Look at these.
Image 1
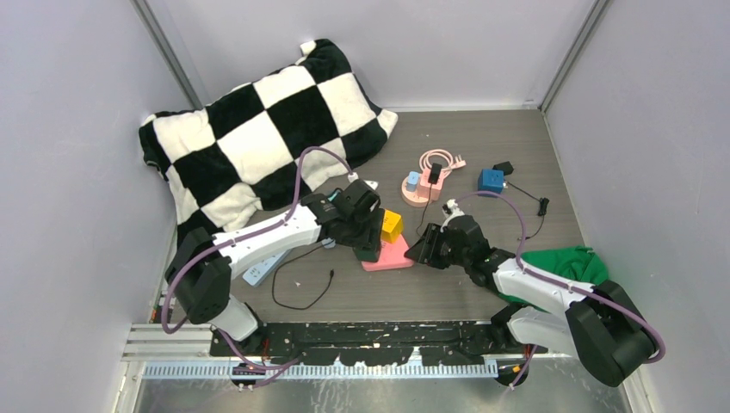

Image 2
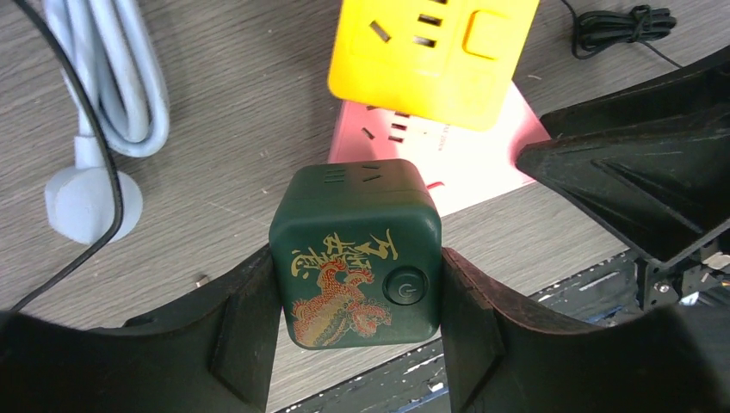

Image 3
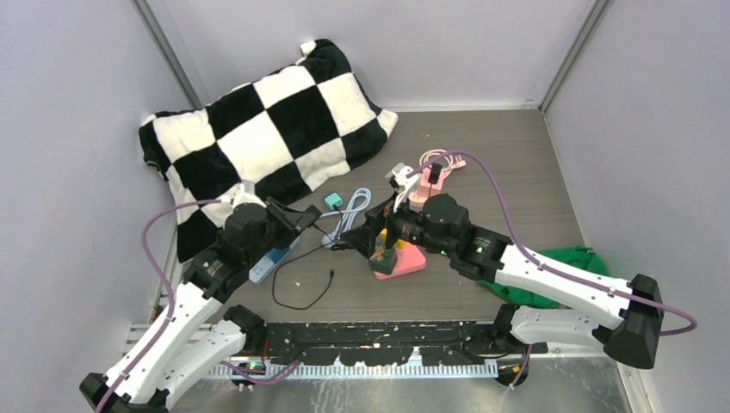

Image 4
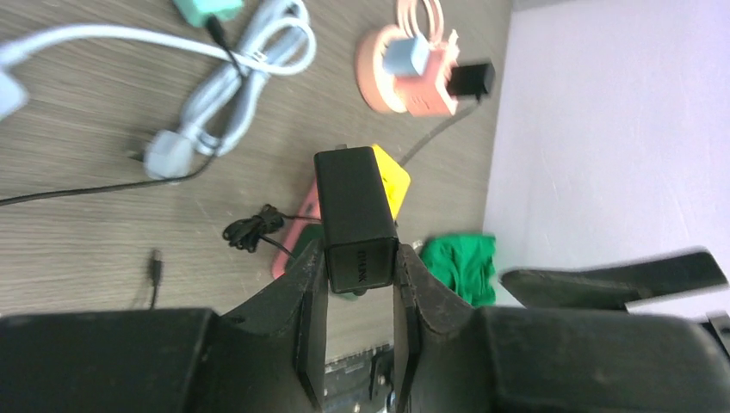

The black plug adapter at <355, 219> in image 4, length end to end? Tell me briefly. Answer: I'd guess 5.8 centimeters.
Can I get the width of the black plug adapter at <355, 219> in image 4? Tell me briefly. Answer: About 2.5 centimeters.
